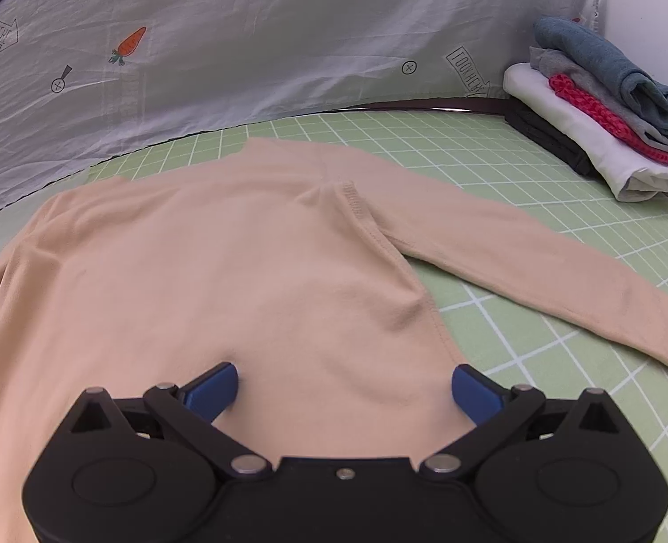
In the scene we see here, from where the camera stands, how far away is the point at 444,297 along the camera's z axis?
0.626 feet

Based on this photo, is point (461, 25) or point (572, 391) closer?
point (572, 391)

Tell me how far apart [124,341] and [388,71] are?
1.635 feet

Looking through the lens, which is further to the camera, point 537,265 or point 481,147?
point 481,147

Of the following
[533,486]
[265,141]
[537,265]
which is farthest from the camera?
[265,141]

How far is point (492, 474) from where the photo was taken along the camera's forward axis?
47 mm

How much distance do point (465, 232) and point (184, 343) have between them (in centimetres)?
20.9

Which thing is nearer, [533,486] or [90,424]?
[533,486]

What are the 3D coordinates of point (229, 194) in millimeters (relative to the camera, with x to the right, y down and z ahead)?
(-92, -68, 276)

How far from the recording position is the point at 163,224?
24.7cm

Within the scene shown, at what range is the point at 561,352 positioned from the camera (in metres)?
0.155

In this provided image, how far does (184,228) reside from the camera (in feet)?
0.790

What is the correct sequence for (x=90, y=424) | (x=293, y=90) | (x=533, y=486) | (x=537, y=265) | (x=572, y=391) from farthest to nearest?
(x=293, y=90) > (x=537, y=265) > (x=572, y=391) > (x=90, y=424) > (x=533, y=486)

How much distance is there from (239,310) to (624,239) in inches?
14.40

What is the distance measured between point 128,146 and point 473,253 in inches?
20.01

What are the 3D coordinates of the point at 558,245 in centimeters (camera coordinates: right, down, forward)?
(18.7, -2.4, 23.1)

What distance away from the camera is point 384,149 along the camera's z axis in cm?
36.6

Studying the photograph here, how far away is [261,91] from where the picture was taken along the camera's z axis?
45.3cm

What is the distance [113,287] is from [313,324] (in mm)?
146

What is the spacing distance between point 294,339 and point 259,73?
0.442 m

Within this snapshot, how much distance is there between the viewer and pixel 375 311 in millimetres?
176

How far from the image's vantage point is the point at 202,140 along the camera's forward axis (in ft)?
1.385

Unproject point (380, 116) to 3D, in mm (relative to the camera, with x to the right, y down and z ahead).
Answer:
(70, -244, 478)
